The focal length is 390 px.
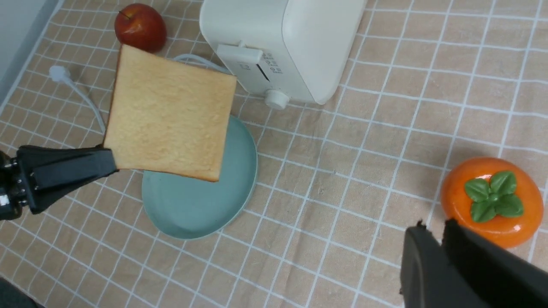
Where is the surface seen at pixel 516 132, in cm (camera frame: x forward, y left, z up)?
(41.5, -24.9, 3.0)

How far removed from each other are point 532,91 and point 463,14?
0.13 m

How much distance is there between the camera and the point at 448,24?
49.2 cm

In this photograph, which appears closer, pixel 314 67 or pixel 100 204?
pixel 314 67

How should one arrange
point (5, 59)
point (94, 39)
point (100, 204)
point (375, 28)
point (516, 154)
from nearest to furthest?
1. point (516, 154)
2. point (375, 28)
3. point (100, 204)
4. point (94, 39)
5. point (5, 59)

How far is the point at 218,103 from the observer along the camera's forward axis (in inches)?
14.97

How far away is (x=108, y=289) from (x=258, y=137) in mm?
307

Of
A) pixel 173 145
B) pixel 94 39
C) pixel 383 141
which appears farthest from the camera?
pixel 94 39

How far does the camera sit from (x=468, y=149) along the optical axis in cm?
42.8

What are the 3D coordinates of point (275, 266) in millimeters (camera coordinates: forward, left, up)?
(469, 7, -127)

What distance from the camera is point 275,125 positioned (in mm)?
540

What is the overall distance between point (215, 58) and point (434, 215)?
414mm

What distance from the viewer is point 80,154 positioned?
337 millimetres

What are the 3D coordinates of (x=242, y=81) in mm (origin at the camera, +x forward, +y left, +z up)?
(496, 50, 102)

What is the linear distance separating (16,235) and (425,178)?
681mm

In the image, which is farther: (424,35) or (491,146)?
(424,35)

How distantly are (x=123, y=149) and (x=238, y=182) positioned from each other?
0.657 feet

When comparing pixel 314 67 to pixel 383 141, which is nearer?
pixel 314 67

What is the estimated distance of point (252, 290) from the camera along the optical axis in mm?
470

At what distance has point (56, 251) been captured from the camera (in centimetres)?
62.7

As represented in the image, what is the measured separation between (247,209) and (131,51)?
247 mm

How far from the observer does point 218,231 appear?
0.52 metres

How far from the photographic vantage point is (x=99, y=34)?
0.80m
